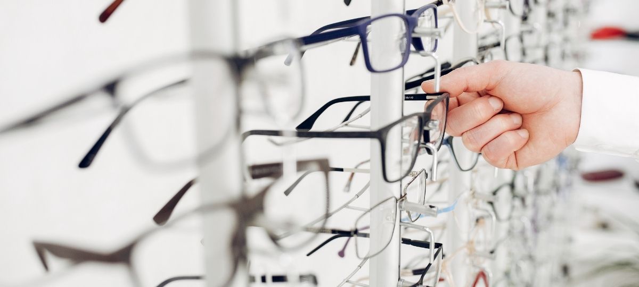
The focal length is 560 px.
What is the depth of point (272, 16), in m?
0.38
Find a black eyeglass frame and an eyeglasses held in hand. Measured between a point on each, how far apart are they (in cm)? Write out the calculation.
Black eyeglass frame: pixel (378, 133), depth ≈ 35.5 cm
Eyeglasses held in hand: pixel (395, 129), depth ≈ 37.0 cm
Gap across the image ≈ 1.3 cm
Depth gap = 37.0 − 35.5 = 1.5 cm
Total distance = √(gap across the image² + depth gap²) = √(1.3² + 1.5²) = 2.0 cm
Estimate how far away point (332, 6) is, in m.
0.46
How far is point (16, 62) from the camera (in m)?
0.26
